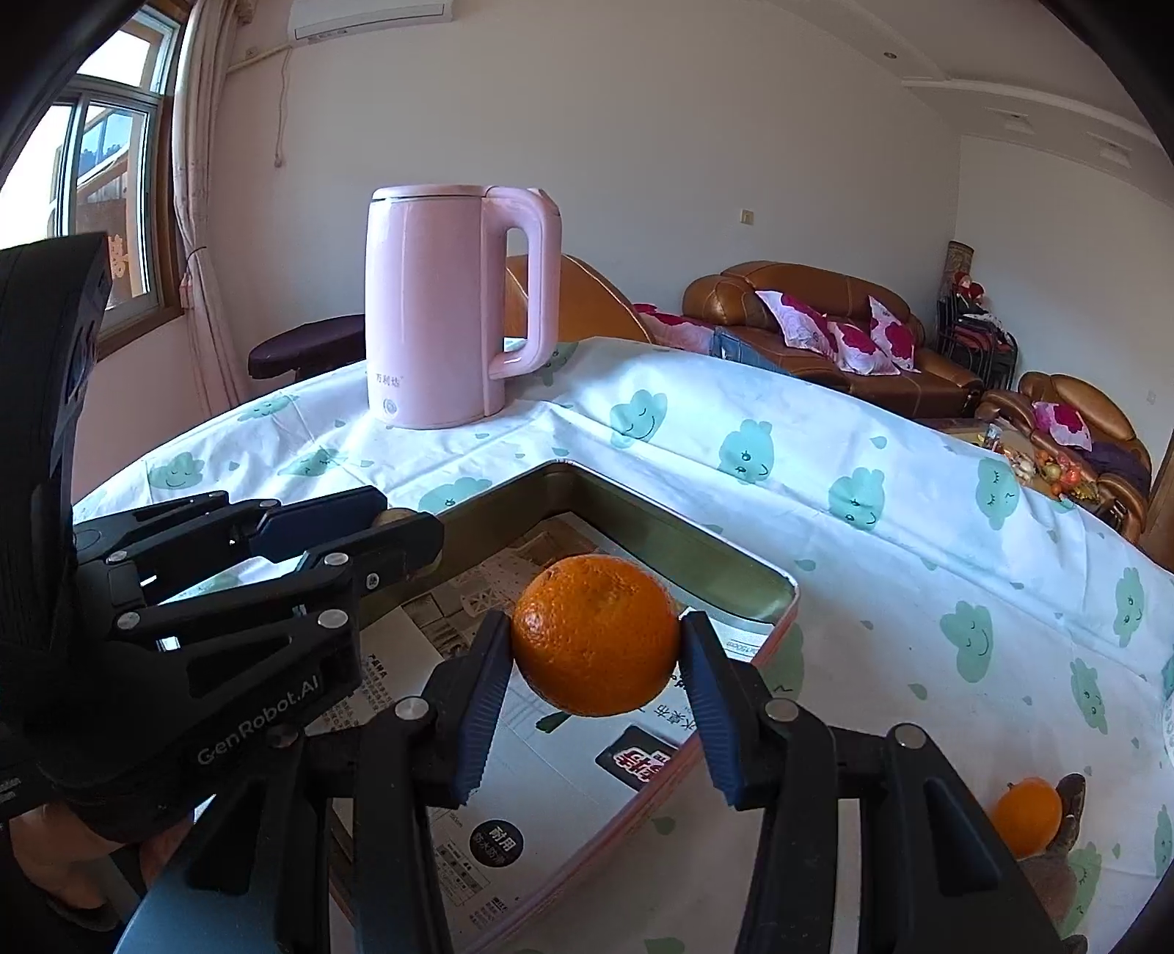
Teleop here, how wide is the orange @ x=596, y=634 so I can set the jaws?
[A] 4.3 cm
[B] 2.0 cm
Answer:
A
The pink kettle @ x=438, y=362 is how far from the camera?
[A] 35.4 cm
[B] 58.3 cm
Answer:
A
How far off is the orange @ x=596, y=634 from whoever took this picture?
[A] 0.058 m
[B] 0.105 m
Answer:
B
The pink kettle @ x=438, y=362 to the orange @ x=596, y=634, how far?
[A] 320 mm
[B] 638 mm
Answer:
A
